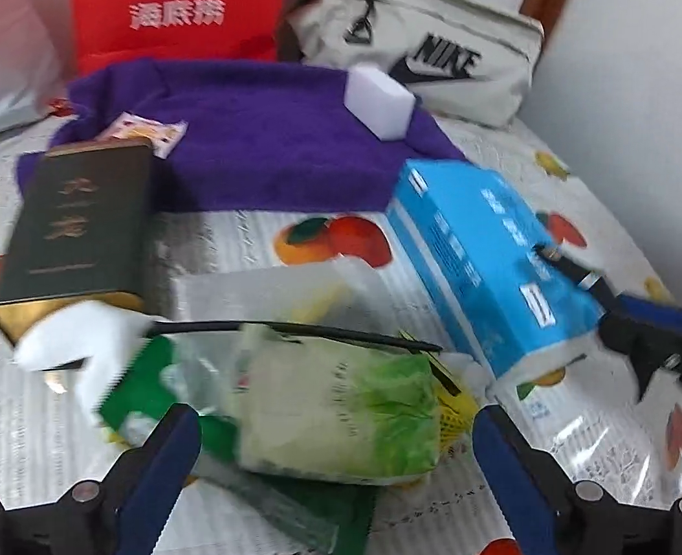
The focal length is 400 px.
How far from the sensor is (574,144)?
0.611 metres

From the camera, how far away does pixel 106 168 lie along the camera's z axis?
0.610 ft

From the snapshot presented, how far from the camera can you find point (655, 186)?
486 mm

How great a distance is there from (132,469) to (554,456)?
233 mm

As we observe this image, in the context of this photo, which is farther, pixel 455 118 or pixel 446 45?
pixel 455 118

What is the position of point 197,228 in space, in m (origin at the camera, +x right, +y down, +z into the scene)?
(-0.097, -0.034, 0.256)

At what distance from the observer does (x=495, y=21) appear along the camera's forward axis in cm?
42.7

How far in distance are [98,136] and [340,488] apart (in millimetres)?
317

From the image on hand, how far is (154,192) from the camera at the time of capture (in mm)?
208

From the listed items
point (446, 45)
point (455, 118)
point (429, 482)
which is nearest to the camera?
point (429, 482)

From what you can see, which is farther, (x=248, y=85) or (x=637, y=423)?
(x=248, y=85)

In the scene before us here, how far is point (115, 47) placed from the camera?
12.66 inches

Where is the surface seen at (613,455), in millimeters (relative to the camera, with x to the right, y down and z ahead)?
(192, 121, 210)

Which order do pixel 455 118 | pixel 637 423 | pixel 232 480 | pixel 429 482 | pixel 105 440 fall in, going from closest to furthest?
pixel 232 480
pixel 105 440
pixel 429 482
pixel 637 423
pixel 455 118

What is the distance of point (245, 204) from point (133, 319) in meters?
0.144

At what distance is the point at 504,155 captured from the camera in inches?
17.78

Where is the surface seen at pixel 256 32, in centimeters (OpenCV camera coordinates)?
(-9.0, -26.7, 36.4)

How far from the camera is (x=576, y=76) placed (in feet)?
1.852

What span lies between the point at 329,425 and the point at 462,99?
46.5 centimetres

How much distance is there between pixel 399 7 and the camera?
0.390 meters

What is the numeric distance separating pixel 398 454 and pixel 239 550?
8.5 centimetres

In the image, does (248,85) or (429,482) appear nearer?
(429,482)

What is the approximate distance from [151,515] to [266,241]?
208 millimetres
